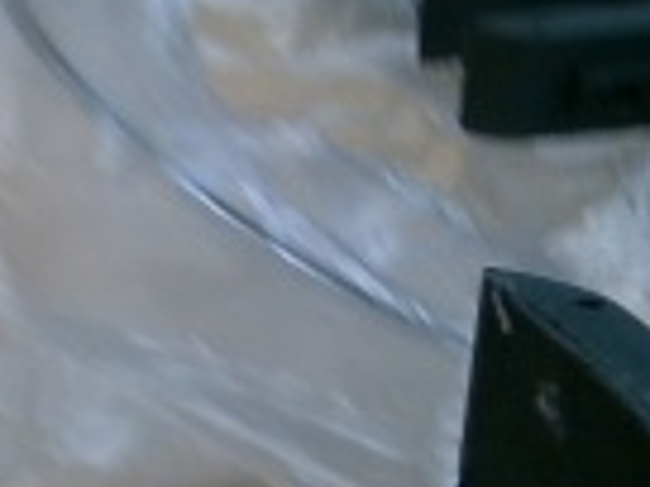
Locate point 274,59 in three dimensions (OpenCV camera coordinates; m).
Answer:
(-0.013, -0.042, 0.245)

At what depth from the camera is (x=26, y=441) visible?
0.945 feet

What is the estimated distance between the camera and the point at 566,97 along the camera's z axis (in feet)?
0.696

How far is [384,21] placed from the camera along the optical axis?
25.0cm

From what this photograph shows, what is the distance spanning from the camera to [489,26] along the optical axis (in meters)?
0.209

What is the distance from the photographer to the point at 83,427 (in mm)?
301

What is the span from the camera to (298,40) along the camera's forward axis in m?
0.246

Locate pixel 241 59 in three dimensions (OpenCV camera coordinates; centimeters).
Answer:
(-2.0, -4.2, 24.1)

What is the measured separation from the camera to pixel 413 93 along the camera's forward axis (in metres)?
0.255

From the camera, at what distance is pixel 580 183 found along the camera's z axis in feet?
0.747

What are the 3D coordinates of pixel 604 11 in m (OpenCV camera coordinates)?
(0.051, -0.043, 0.213)

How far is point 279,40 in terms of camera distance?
0.245 metres
